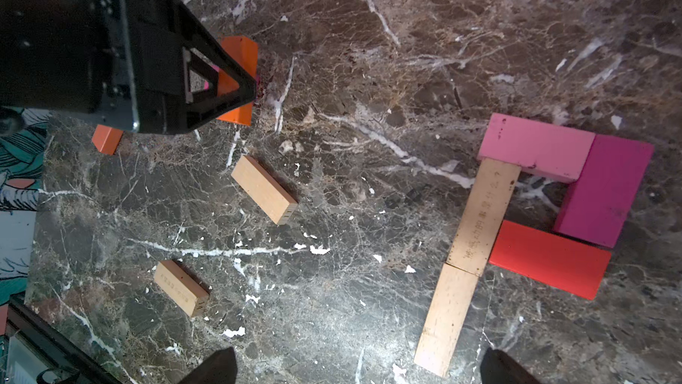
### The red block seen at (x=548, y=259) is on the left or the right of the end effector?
Right

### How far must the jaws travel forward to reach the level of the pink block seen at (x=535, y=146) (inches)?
Roughly 4.2 inches

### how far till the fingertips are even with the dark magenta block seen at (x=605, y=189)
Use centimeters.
Roughly 8.2 centimeters

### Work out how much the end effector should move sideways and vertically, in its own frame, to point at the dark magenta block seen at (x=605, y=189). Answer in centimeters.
Right: 15.0 centimeters and up: 3.4 centimeters

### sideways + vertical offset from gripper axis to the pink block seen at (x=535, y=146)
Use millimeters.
Right: 117 millimeters and up: 53 millimeters

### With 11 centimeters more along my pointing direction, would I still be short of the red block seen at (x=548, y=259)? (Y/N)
N

